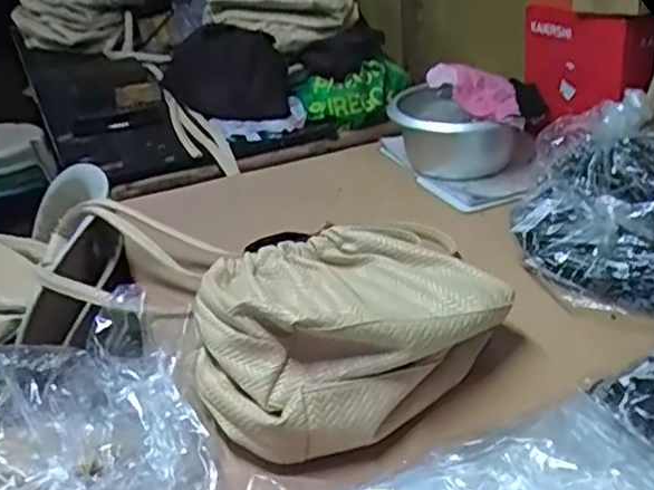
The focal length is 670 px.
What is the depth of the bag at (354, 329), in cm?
65.5
